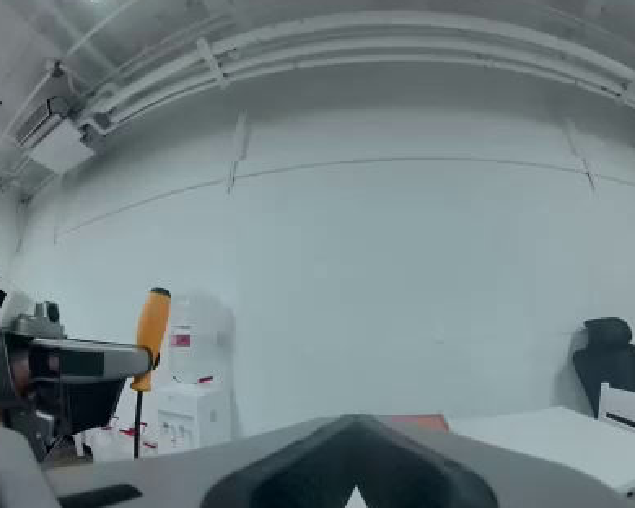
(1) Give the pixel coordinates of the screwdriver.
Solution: (152, 339)
